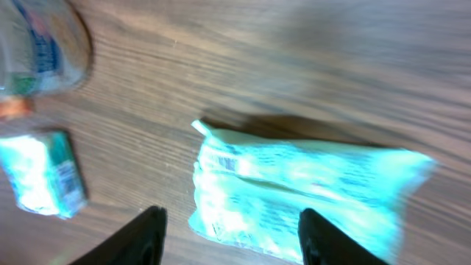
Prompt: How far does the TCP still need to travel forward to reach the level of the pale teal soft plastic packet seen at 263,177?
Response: roughly 1.8 in

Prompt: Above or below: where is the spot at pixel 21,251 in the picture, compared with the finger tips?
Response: below

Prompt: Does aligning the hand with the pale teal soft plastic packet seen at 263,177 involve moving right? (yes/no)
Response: yes

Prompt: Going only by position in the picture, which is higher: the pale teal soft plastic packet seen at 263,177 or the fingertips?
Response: the pale teal soft plastic packet seen at 263,177

